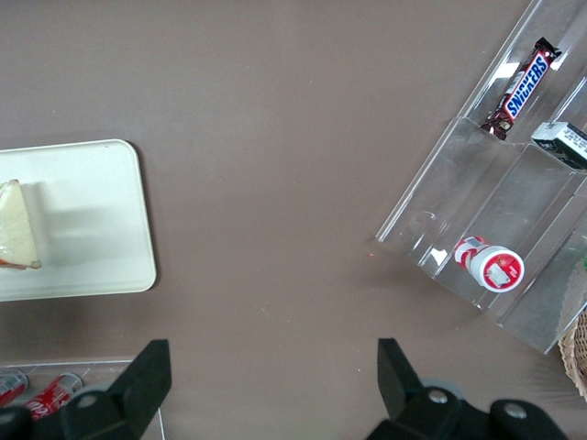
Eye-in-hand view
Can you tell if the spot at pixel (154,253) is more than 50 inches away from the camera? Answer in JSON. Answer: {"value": false}
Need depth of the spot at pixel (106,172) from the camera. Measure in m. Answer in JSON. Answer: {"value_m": 0.609}
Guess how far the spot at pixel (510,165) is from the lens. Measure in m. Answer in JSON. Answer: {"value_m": 0.561}
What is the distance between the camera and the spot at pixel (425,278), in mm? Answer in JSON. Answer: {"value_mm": 608}
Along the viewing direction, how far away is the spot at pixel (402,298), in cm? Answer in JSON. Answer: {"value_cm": 61.3}
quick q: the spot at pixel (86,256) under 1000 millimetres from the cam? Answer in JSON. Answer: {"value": true}
